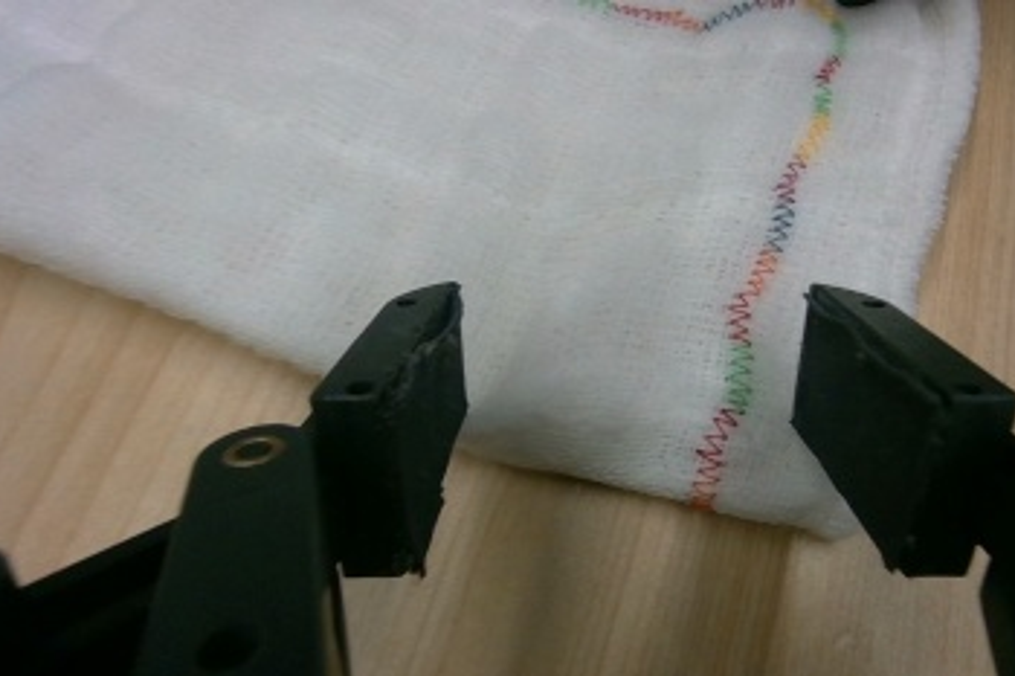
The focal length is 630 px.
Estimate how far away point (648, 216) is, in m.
0.132
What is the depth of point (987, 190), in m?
0.141
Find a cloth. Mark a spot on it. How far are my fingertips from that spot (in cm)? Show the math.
Where the fingertips would meet: pixel (616, 321), depth ~ 10.8 cm
Cloth: pixel (265, 161), depth ~ 13.8 cm
Ahead = object depth - fingertip depth = 13.8 - 10.8 = 3.0 cm
Right of the fingertips ~ -7.6 cm
Down from the fingertips ~ -3.7 cm
Distance = sqrt(ahead**2 + right**2 + down**2) = sqrt(3.0**2 + (-7.6)**2 + (-3.7)**2) = 9.0 cm
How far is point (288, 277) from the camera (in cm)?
13.1
